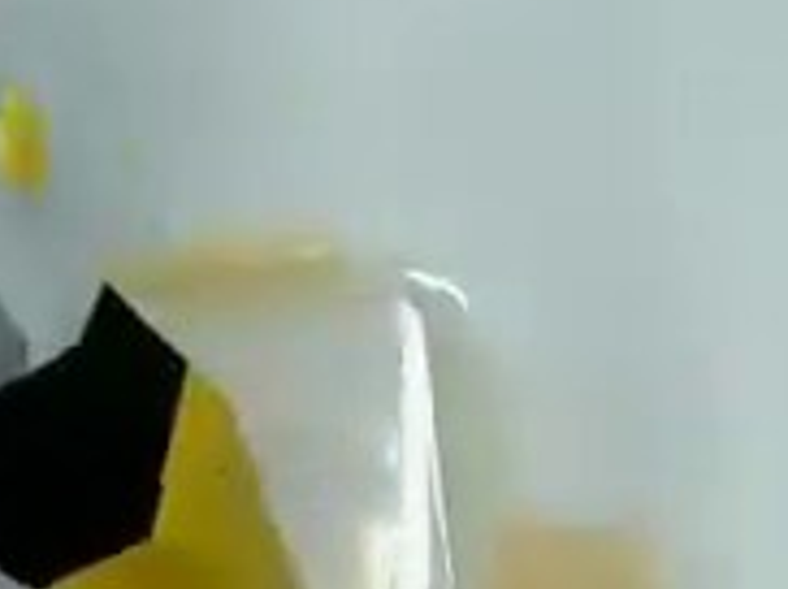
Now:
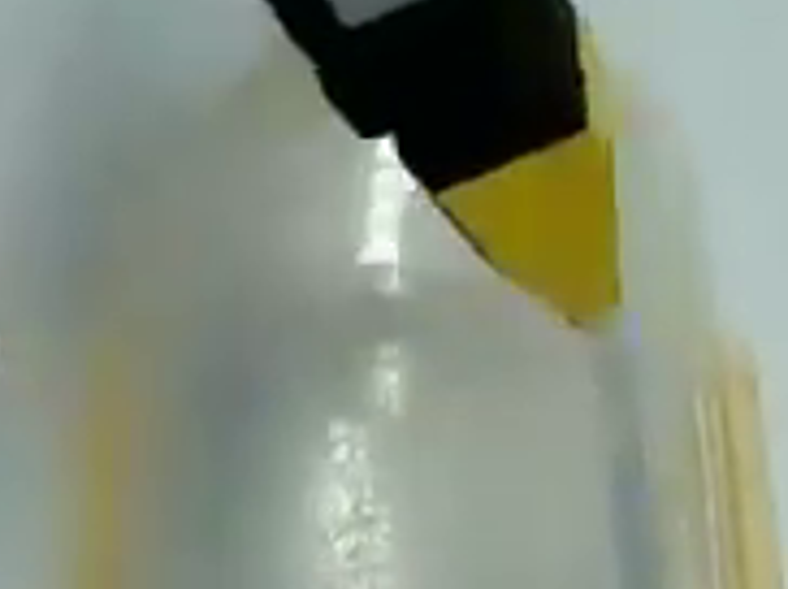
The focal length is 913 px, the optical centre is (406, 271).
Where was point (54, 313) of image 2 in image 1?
out of view
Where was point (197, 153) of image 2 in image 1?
hidden
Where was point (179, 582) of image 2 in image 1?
out of view
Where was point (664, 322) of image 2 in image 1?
[547, 510]
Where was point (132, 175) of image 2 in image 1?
hidden
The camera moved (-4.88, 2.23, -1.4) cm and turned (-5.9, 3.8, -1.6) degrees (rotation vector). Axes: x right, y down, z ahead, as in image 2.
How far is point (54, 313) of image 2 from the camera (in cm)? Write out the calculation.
Same point in image 1: out of view, so can't triangulate
Depth ≈ 22.8 cm
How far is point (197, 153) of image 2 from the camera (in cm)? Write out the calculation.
Same point in image 1: hidden, so can't triangulate
Depth ≈ 24.9 cm
